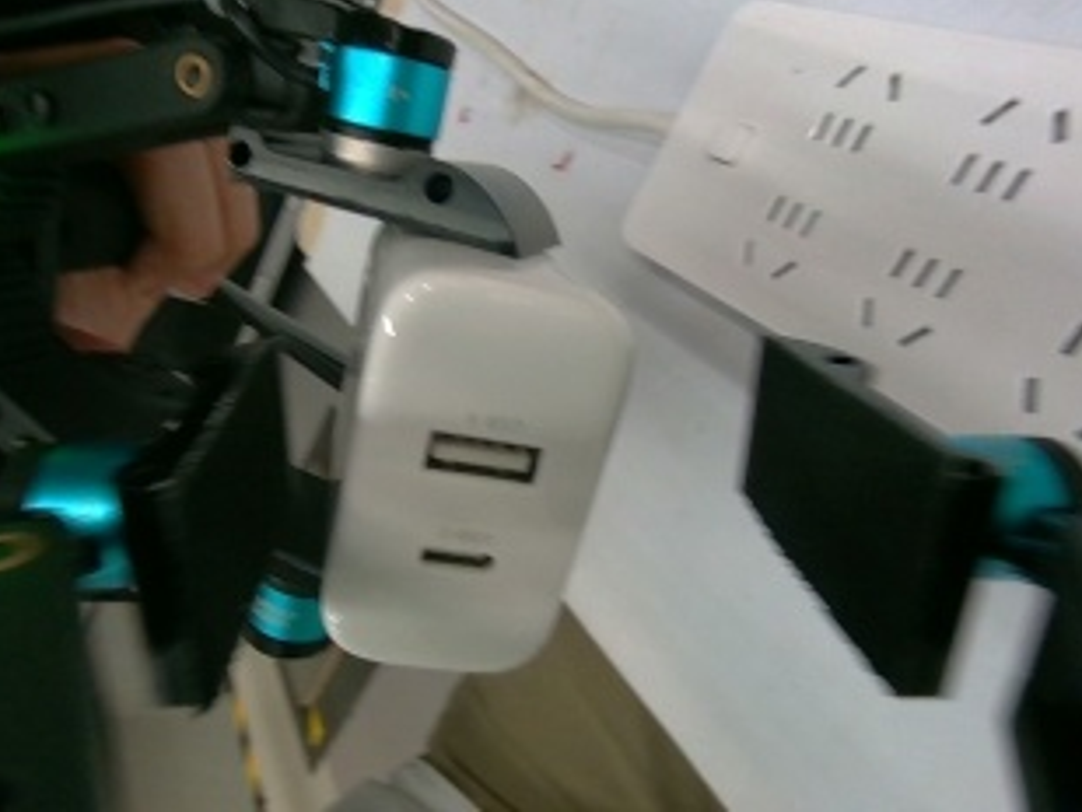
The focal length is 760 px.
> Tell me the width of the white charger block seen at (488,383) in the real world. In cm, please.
~2.8 cm
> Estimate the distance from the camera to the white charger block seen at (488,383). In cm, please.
~7.9 cm
